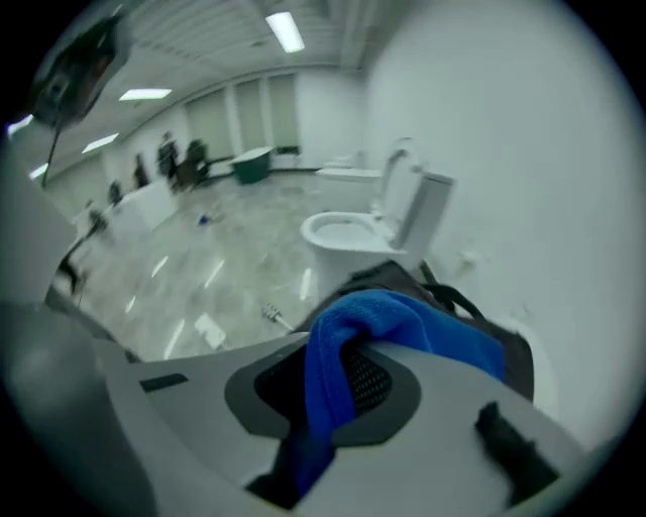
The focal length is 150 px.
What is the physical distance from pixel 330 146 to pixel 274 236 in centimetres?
308.4

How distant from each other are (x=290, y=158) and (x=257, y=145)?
97.0 centimetres

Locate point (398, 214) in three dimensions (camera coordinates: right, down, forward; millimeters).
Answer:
(288, -177, 560)

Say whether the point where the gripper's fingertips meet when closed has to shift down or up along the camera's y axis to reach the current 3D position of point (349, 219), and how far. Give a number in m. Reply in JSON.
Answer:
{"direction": "up", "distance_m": 0.284}

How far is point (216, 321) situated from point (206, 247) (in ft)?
2.559

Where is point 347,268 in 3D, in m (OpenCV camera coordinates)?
(0.098, 0.041, 0.677)

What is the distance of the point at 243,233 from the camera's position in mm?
1301

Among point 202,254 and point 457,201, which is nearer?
point 457,201

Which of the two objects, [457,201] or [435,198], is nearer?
[435,198]

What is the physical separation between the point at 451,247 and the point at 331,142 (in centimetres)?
353.7

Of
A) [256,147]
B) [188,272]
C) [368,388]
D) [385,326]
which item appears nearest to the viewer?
[368,388]

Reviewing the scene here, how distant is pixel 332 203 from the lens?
154.6 cm

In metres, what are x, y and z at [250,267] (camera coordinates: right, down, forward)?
(-0.520, 0.056, 0.987)

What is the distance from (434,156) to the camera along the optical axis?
0.828m

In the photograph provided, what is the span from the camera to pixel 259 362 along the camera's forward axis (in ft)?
0.202

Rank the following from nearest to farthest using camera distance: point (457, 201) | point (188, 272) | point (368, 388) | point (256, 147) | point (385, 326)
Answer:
point (368, 388) → point (385, 326) → point (457, 201) → point (188, 272) → point (256, 147)

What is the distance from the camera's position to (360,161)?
1982 mm

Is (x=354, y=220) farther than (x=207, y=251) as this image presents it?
No

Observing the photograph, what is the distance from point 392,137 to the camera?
145.3cm

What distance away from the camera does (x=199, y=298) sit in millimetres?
751

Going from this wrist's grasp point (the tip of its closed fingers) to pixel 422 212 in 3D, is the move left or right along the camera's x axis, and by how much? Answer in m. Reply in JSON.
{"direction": "right", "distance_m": 0.353}

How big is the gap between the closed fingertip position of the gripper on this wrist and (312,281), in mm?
837

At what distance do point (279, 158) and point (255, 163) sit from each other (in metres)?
0.973

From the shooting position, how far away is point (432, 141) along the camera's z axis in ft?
2.672

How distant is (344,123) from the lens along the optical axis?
269.9 centimetres

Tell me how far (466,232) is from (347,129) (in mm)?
3503

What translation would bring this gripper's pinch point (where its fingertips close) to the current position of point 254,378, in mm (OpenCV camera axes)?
(-22, -4, -57)
